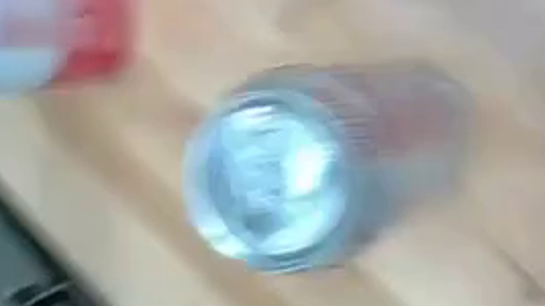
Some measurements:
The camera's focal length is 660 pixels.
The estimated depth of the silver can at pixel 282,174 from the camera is 19.3 centimeters.
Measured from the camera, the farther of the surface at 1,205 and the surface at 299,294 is the surface at 1,205.
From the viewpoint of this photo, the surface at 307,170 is 19.0 centimeters away.
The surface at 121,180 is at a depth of 37.5 centimeters.
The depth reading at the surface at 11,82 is 29.1 centimeters.
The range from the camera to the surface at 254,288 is 34.4 centimeters.
